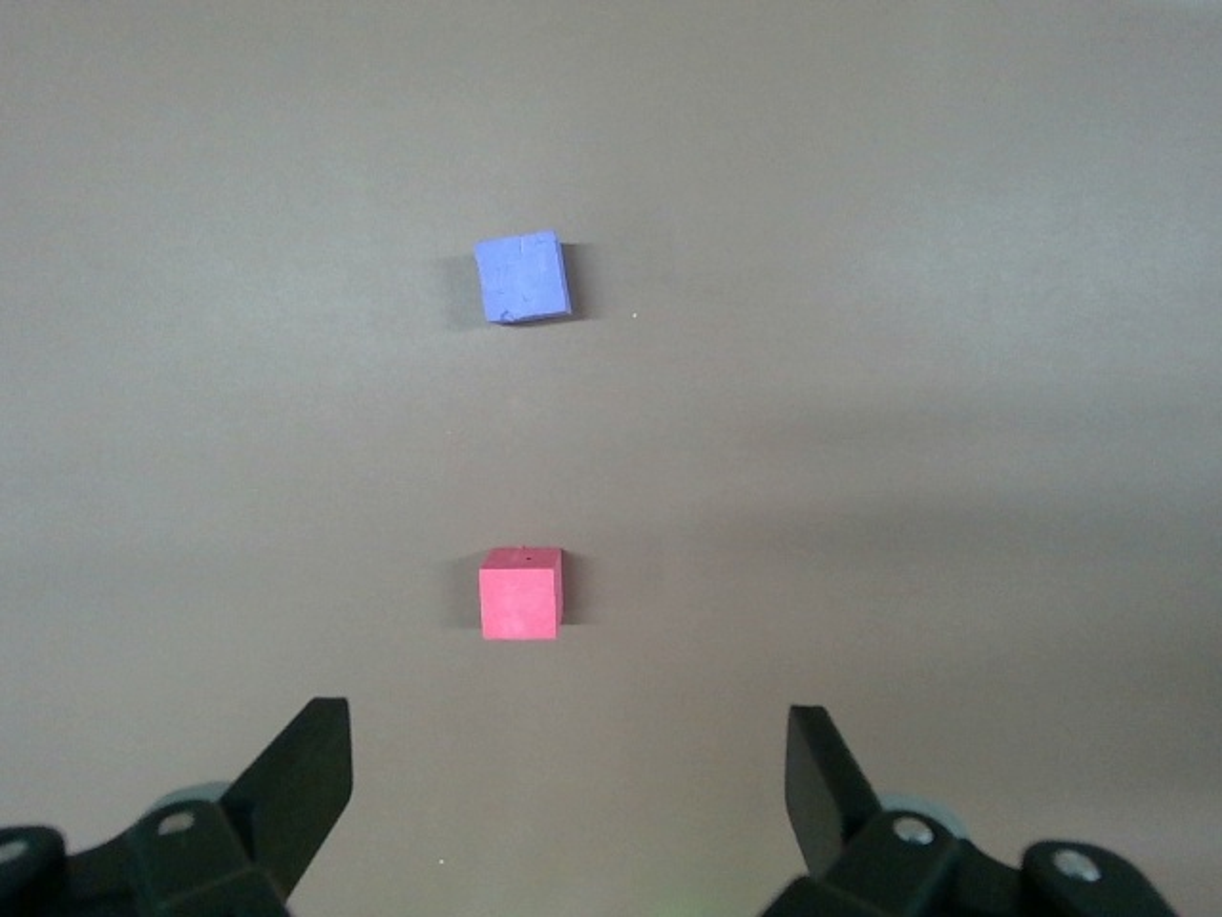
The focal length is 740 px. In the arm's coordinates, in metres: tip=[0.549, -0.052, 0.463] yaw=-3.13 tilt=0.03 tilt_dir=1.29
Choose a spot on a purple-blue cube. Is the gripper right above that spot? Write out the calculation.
Purple-blue cube: pixel (520, 281)
Going straight down, the gripper lands at: (610, 475)
Gap right in the picture ~ -0.063 m
Gap up in the picture ~ 0.153 m
Picture right, in the arm's axes = (cos(yaw), sin(yaw)) = (cos(-3.13), sin(-3.13)) = (-1.000, -0.012)
Picture up, in the arm's axes = (-sin(yaw), cos(yaw)) = (0.012, -1.000)
Move = gap right * picture right + gap up * picture up = -0.063 * (-1.000, -0.012) + 0.153 * (0.012, -1.000) = (0.065, -0.152) m
Target = tip + move = (0.549, -0.052) + (0.065, -0.152) = (0.614, -0.204) m
Length of the move = sqrt(0.065**2 + (-0.152)**2) = 0.165 m
Lined up (within 0.02 m)? 0.165 >= 0.02, so no
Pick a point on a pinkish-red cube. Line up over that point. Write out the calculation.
Pinkish-red cube: pixel (520, 595)
Going straight down, the gripper lands at: (610, 475)
Gap right in the picture ~ -0.074 m
Gap up in the picture ~ -0.091 m
Picture right, in the arm's axes = (cos(yaw), sin(yaw)) = (cos(-3.13), sin(-3.13)) = (-1.000, -0.012)
Picture up, in the arm's axes = (-sin(yaw), cos(yaw)) = (0.012, -1.000)
Move = gap right * picture right + gap up * picture up = -0.074 * (-1.000, -0.012) + (-0.091) * (0.012, -1.000) = (0.073, 0.092) m
Target = tip + move = (0.549, -0.052) + (0.073, 0.092) = (0.622, 0.040) m
Length of the move = sqrt(0.073**2 + 0.092**2) = 0.117 m
Lined up before the move (within 0.02 m)? 0.117 >= 0.02, so no
